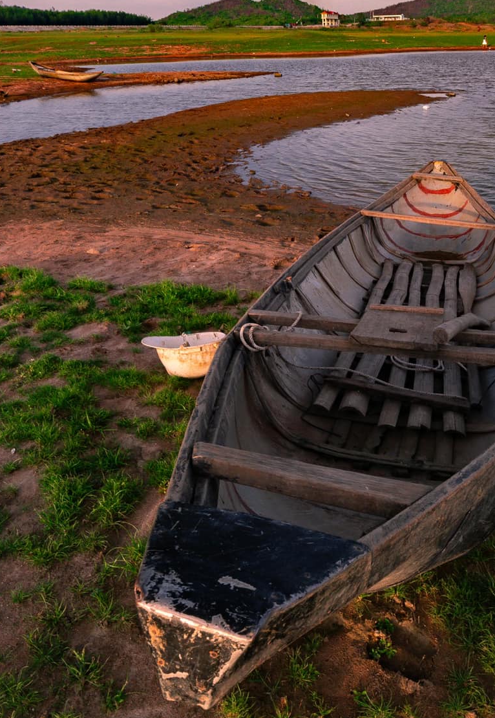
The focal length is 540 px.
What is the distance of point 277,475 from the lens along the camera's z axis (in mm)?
3485

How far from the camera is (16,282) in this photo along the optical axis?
9333 mm

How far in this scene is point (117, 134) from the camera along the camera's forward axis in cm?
2382

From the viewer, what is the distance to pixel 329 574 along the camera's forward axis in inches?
104

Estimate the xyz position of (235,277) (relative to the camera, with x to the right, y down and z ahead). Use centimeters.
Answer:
(-17, -146, 932)

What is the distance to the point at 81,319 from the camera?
26.8ft

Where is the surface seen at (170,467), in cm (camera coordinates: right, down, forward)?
(-67, 95, 541)

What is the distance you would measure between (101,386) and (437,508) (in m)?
4.60

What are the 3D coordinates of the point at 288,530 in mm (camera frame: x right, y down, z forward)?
(233, 840, 2916)

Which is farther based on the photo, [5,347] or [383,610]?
[5,347]

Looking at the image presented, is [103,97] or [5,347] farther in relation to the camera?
[103,97]

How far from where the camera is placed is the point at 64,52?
6385 cm

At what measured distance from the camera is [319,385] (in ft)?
20.4

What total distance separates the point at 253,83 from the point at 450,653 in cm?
4463

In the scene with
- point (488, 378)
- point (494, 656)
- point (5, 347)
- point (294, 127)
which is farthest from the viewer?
point (294, 127)

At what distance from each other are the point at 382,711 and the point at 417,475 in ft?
6.11

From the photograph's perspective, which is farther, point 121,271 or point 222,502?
point 121,271

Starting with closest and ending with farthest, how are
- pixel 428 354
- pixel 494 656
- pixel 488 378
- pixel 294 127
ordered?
pixel 494 656, pixel 428 354, pixel 488 378, pixel 294 127

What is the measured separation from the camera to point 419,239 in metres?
10.2

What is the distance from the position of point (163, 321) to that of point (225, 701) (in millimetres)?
4968

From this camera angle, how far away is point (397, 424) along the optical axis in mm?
5437

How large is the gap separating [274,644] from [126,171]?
58.3 ft

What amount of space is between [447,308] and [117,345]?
14.9 ft
